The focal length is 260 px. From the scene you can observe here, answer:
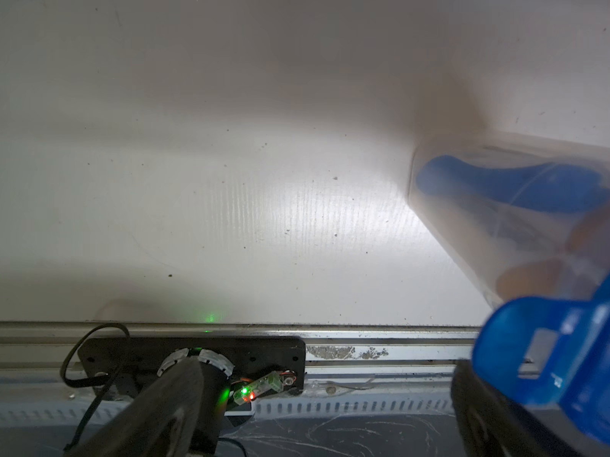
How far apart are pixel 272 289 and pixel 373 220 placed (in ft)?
0.338

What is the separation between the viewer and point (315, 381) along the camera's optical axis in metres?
0.270

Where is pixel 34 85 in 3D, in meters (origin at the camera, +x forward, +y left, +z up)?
(0.164, 0.158, 0.079)

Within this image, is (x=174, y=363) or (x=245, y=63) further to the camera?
(x=174, y=363)

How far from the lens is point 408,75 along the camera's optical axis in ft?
0.513

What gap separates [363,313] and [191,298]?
15.5cm

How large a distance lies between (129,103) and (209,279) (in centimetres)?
12.8

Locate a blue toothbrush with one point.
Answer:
(516, 186)

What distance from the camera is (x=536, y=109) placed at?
0.163 m

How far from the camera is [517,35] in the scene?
146 mm

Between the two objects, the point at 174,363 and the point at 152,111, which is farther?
the point at 174,363

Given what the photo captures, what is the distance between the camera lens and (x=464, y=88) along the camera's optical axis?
15.9 cm

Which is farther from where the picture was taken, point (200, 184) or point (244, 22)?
point (200, 184)

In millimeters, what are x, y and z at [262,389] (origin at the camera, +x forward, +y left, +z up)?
(247, 40, -143)

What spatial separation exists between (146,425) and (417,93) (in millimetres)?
196

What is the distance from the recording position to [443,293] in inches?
9.03

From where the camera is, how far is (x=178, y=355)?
0.231 m

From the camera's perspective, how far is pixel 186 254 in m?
0.212
